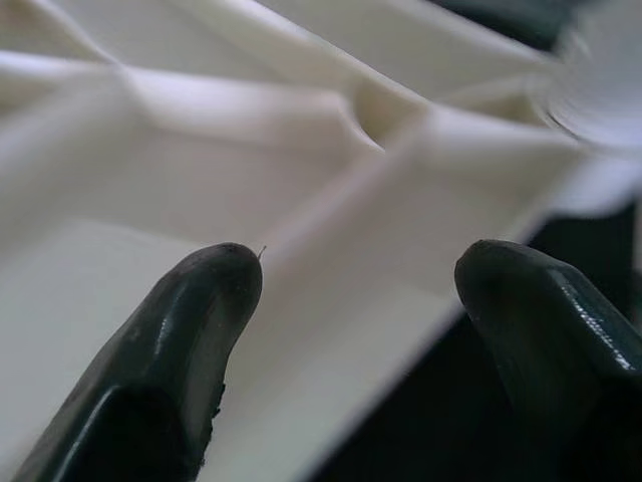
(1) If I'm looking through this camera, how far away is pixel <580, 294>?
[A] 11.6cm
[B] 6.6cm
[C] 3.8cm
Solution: [B]
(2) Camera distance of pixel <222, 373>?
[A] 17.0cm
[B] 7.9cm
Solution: [B]
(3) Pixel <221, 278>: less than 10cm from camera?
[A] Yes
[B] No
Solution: [A]
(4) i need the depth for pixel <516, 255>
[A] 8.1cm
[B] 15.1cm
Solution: [A]
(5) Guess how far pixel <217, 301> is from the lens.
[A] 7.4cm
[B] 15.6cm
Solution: [A]
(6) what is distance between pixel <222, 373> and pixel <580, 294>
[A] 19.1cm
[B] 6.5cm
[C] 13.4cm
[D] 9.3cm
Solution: [B]
